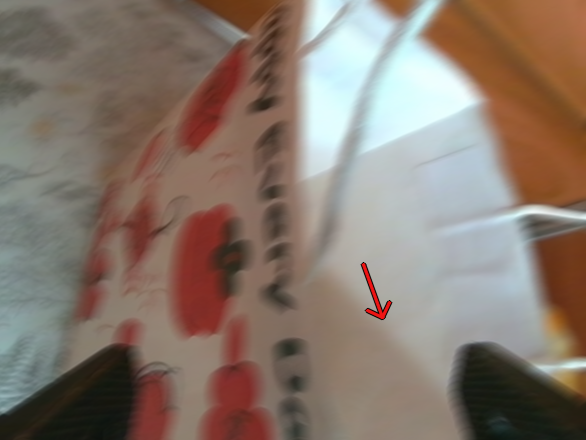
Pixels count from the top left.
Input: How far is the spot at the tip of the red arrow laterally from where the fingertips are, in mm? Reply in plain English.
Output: It's 55 millimetres right.
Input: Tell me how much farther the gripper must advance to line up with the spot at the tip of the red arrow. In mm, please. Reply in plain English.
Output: Looks like 155 millimetres.
